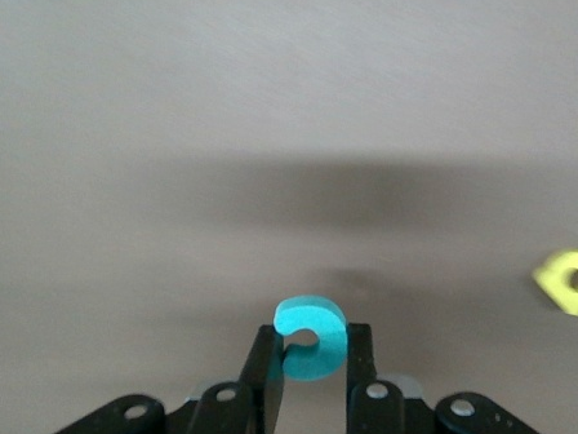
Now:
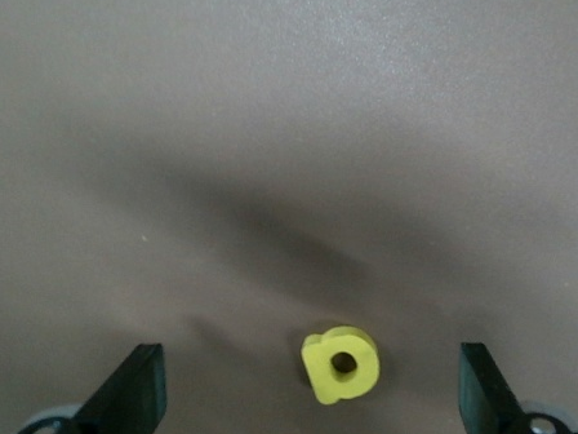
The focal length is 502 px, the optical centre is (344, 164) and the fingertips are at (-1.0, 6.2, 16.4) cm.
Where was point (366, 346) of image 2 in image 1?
out of view
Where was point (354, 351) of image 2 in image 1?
out of view
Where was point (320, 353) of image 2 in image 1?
[554, 273]
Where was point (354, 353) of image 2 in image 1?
out of view
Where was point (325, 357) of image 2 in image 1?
[559, 275]
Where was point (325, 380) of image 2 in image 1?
[565, 294]
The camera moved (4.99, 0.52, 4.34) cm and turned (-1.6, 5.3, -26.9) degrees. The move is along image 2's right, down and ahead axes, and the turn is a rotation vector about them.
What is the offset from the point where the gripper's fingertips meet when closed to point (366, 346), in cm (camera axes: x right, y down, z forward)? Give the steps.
Match in image 1: out of view, so can't triangulate
Depth by eye ~ 17.7 cm
Right of the camera = (x - centre x) * depth / focal length = (366 - 344) * 17.7 / 502 = 0.8 cm
Down from the camera = (y - centre y) * depth / focal length = (346 - 164) * 17.7 / 502 = 6.4 cm
Offset = (right, down, depth) - fingertips = (0.8, 6.4, 17.7) - (-1.0, 6.2, 16.4) = (1.8, 0.2, 1.3) cm
Would closing now pinch that exact spot? maybe
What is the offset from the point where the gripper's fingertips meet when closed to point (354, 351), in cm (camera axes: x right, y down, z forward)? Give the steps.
Match in image 1: out of view, so can't triangulate
Depth by eye ~ 17.8 cm
Right of the camera = (x - centre x) * depth / focal length = (354 - 344) * 17.8 / 502 = 0.4 cm
Down from the camera = (y - centre y) * depth / focal length = (351 - 164) * 17.8 / 502 = 6.6 cm
Offset = (right, down, depth) - fingertips = (0.4, 6.6, 17.8) - (-1.0, 6.2, 16.4) = (1.4, 0.4, 1.4) cm
Would closing now pinch that exact spot? maybe
